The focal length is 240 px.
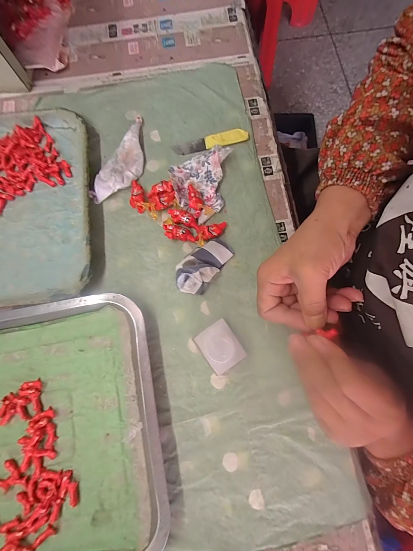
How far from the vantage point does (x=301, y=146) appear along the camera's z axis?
3.813 feet

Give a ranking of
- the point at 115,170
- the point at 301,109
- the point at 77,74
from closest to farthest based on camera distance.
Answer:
the point at 115,170, the point at 77,74, the point at 301,109

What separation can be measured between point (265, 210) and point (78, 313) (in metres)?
0.261

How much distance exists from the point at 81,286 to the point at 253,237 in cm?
21.4

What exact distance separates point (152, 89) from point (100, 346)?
14.39 inches

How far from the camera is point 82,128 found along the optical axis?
320 millimetres

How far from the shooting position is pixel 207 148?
33.6 centimetres

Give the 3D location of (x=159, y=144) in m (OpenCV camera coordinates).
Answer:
(-0.066, -0.183, 0.338)

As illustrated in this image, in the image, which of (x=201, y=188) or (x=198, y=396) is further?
(x=201, y=188)

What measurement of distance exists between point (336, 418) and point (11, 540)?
1.081 ft

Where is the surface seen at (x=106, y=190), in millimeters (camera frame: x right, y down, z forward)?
(-129, -110, 314)

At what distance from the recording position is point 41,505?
23.9cm

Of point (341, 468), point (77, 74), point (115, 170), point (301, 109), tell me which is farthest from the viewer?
point (301, 109)

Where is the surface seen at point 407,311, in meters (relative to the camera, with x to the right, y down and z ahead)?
(0.171, 0.031, 0.207)

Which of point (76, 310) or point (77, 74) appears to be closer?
point (76, 310)

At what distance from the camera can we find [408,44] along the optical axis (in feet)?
0.756

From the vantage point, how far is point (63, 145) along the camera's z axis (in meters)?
0.332

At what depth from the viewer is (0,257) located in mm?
302

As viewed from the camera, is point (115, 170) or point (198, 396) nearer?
point (198, 396)

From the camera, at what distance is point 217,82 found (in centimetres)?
35.3

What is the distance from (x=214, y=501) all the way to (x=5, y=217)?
411mm

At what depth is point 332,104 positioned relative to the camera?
1220mm

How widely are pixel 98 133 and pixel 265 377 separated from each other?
391 mm
